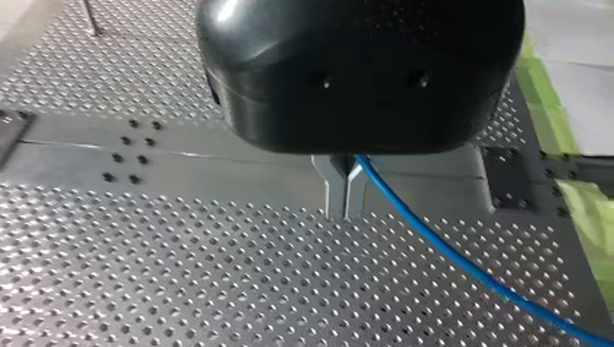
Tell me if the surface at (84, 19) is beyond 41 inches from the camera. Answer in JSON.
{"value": false}
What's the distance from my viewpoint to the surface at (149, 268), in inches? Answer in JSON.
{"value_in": 17.5}
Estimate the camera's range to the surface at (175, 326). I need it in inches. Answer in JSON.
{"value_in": 16.1}
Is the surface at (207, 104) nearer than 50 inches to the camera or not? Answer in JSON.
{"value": true}
